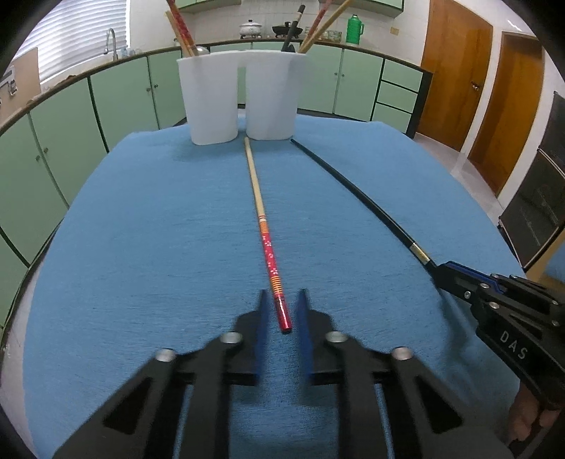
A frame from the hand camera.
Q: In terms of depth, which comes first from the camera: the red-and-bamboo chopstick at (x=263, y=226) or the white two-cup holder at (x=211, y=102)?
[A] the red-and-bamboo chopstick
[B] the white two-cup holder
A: [A] the red-and-bamboo chopstick
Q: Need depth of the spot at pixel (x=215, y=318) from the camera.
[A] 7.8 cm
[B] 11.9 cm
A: [B] 11.9 cm
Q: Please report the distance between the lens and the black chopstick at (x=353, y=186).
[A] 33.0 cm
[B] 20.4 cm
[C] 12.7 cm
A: [B] 20.4 cm
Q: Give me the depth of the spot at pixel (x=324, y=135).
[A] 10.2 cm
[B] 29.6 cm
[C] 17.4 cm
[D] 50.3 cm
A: [B] 29.6 cm
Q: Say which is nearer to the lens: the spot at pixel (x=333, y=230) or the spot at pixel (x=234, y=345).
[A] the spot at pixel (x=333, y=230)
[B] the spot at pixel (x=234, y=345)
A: [B] the spot at pixel (x=234, y=345)
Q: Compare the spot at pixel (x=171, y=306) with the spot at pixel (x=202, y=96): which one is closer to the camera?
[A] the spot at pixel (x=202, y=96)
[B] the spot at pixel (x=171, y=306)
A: [B] the spot at pixel (x=171, y=306)
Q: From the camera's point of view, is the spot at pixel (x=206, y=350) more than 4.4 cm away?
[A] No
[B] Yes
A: [B] Yes
